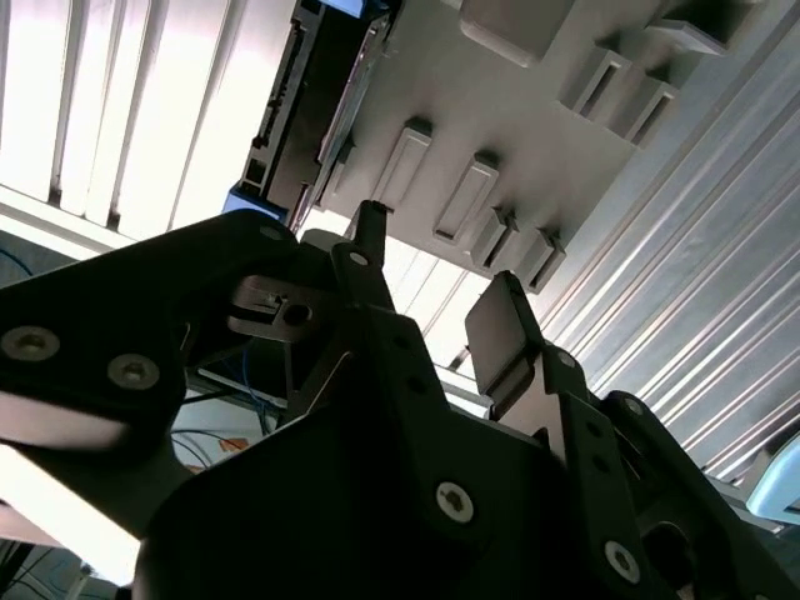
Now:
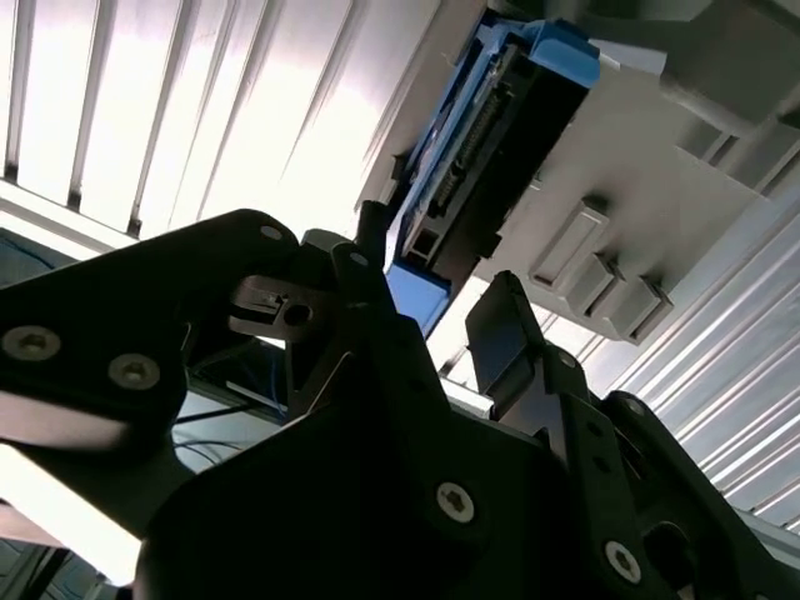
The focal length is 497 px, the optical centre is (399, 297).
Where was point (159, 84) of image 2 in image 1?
[63, 55]
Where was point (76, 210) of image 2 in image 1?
out of view
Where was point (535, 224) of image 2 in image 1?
[433, 180]
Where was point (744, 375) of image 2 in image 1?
[649, 323]
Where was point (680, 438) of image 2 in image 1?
[599, 387]
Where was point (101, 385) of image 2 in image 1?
on the gripper
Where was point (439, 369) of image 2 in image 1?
hidden
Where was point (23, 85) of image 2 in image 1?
out of view
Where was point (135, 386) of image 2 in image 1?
on the gripper
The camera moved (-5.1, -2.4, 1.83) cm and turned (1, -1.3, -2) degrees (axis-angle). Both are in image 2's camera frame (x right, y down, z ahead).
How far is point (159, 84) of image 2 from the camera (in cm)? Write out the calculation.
Match in image 1: (63, 55)
Lens distortion: small
With the camera's turn undone = (63, 55) rotated by (-1, 1.3, 2) degrees = (90, 58)
Shift in x = 90 - 159 = -69 px
Pixels from centre = 90 - 399 = -309 px
Depth = (focal length * move right - pixels from centre * move ahead) / shift = (497 * (-5.1) - (-309) * 1.83) / (-69) = (-2534.7 - (-565.47)) / (-69) = -1969.23 / (-69) = 28.5 cm
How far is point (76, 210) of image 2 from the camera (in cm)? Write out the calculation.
Match in image 1: out of view, so can't triangulate
Depth ~ 32.3 cm
